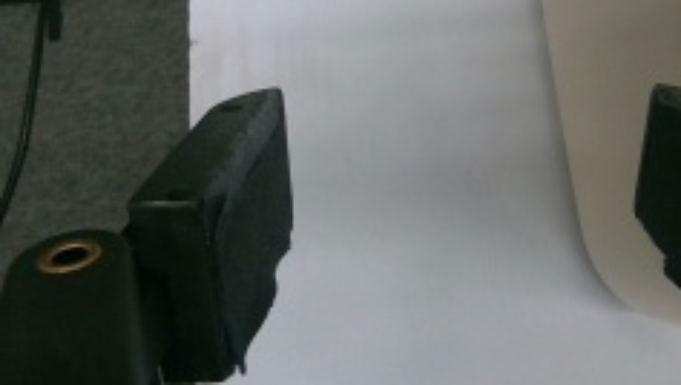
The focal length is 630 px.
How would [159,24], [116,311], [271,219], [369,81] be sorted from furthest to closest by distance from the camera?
[159,24] → [369,81] → [271,219] → [116,311]

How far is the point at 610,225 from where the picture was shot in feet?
0.604

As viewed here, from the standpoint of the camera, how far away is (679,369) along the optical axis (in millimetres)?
196

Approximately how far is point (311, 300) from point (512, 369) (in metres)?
0.070

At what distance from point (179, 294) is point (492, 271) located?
14.7cm

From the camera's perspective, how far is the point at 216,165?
8.5cm

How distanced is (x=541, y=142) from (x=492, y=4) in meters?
0.057

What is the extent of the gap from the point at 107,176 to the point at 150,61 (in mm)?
176

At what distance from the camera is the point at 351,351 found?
0.677ft

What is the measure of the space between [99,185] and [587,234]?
816 mm

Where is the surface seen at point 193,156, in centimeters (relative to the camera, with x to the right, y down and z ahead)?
(-1.9, -0.5, 8.7)

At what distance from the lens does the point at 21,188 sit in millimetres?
914

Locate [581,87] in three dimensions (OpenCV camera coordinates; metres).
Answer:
(0.079, -0.034, 0.194)

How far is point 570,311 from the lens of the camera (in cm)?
20.3

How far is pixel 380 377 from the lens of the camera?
20.4 cm

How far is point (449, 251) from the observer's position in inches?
8.28

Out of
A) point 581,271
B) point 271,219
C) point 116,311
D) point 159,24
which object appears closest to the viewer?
point 116,311

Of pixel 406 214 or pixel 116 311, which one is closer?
pixel 116 311

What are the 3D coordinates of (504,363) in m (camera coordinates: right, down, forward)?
(0.054, 0.056, 0.201)

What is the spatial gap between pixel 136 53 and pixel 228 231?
36.53 inches

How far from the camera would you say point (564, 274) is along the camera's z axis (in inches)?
8.09

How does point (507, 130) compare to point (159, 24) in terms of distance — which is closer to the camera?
point (507, 130)

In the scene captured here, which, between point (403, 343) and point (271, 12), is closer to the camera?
point (403, 343)
